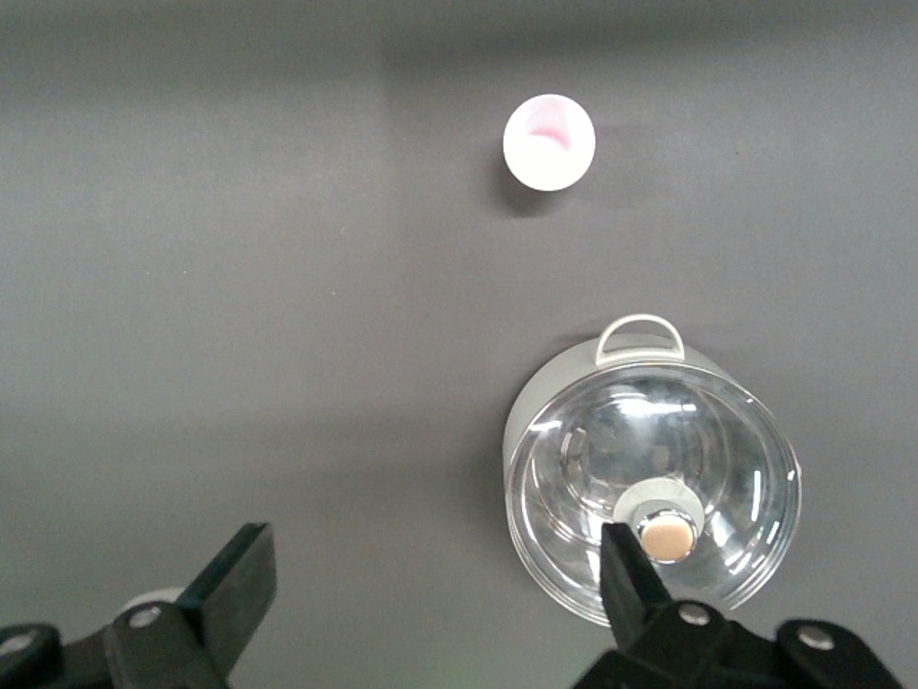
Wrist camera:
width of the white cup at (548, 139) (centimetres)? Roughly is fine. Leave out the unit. 8
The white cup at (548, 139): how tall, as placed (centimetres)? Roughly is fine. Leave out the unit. 7
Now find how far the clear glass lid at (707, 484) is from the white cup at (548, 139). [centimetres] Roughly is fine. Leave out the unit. 36
